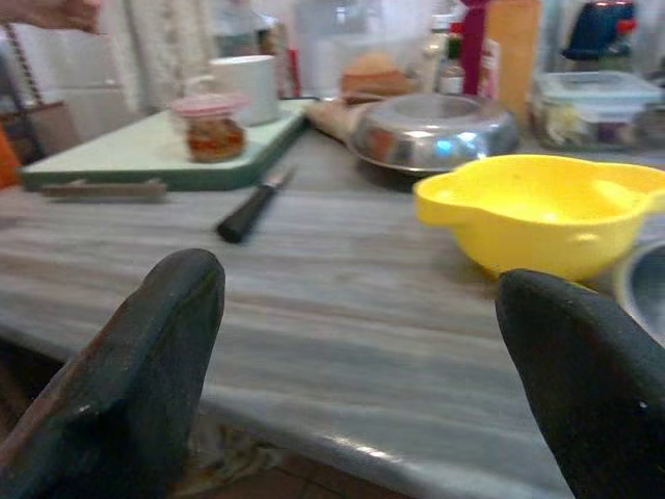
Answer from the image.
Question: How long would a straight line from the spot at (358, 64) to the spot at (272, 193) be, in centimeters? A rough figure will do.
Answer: Around 24cm, point to point.

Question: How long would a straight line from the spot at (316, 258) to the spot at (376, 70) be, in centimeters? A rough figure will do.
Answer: Around 33cm, point to point.

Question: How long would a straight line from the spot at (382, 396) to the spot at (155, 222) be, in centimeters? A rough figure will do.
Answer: Around 27cm, point to point.

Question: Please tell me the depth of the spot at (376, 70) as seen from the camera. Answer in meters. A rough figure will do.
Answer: Somewhere near 0.53m.

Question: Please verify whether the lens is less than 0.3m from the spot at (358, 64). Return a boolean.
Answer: false

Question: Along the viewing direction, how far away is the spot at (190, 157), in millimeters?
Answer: About 465mm from the camera.

